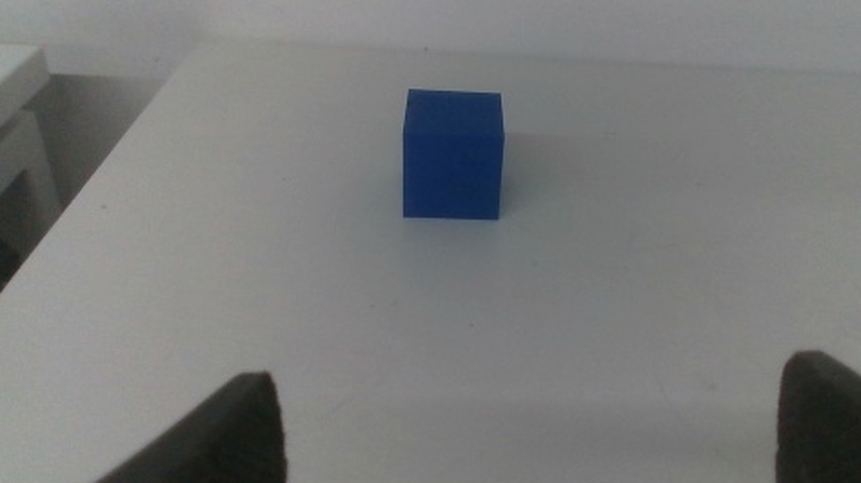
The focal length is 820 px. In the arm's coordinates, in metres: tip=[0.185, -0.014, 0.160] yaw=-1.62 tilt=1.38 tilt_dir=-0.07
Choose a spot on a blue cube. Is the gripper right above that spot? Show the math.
Blue cube: pixel (453, 153)
Going straight down, the gripper lands: below the image
Error right in the image: about -0.023 m
Error up in the image: about 0.281 m
Image right, in the arm's axes = (cos(yaw), sin(yaw)) = (cos(-1.62), sin(-1.62)) = (-0.049, -0.999)
Image up, in the arm's axes = (-sin(yaw), cos(yaw)) = (0.999, -0.049)
Move = error right * image right + error up * image up = -0.023 * (-0.049, -0.999) + 0.281 * (0.999, -0.049) = (0.282, 0.009) m
Goal = tip + move = (0.185, -0.014) + (0.282, 0.009) = (0.467, -0.005) m
Distance to move = sqrt(0.282^2 + 0.009^2) = 0.282 m
Lined up (within 0.02 m)? 0.282 >= 0.02, so no
